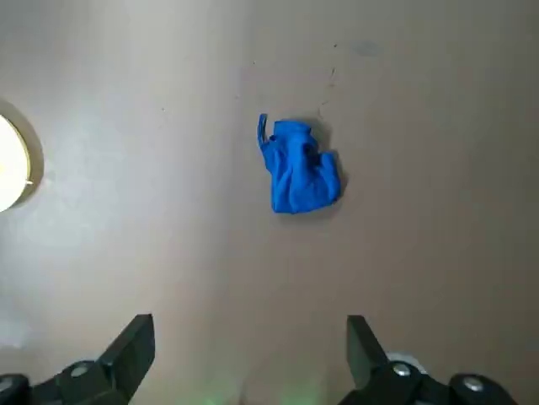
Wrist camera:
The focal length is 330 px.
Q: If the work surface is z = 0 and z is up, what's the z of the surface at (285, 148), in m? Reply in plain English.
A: It's 0.026 meters up.
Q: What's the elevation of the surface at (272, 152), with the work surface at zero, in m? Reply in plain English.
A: Its height is 0.024 meters.
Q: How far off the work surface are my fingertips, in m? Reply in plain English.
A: The drop is 0.379 meters.
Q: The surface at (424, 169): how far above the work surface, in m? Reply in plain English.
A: It's 0.000 meters up.
